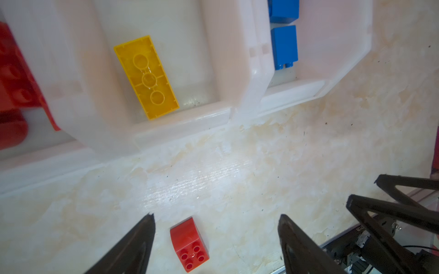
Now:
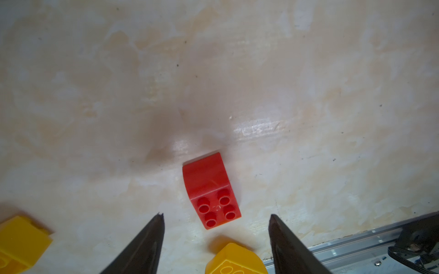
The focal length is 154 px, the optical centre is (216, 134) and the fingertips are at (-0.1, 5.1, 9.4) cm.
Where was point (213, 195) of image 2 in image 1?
[189, 246]
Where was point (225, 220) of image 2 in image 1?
[198, 263]
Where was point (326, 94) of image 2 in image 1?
[247, 176]
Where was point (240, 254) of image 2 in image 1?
out of view
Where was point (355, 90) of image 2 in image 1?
[262, 172]
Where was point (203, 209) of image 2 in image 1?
[184, 257]
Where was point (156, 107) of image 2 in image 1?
[155, 198]
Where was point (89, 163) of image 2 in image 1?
[111, 238]
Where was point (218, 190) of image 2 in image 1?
[192, 242]
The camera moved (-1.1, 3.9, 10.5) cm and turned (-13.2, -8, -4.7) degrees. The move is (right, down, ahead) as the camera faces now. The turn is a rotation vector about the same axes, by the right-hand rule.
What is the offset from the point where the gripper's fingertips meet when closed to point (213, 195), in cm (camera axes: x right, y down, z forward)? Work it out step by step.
In image 1: (189, 246)
Lens distortion: small
With the camera's turn undone = (189, 246) rotated by (13.2, 8, 4.7) degrees = (206, 196)
Disparity in x = 206 − 213 = -7 px, too small to triangulate
Depth by eye ≈ 11.5 cm
Right of the camera ≈ -0.2 cm
Down from the camera ≈ 4.3 cm
Offset = (right, down, depth) − fingertips = (-0.2, 4.3, 11.5) − (-0.1, 5.1, 9.4) = (-0.1, -0.8, 2.1) cm
Between the fingers? no
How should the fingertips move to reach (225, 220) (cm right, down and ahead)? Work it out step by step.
In image 1: (198, 263)
Lens distortion: small, but non-square pixels can throw off triangulation
Depth by eye ≈ 12.5 cm
Right of the camera ≈ 0.7 cm
Down from the camera ≈ 6.6 cm
Offset = (right, down, depth) − fingertips = (0.7, 6.6, 12.5) − (-0.1, 5.1, 9.4) = (0.8, 1.5, 3.1) cm
Between the fingers? no
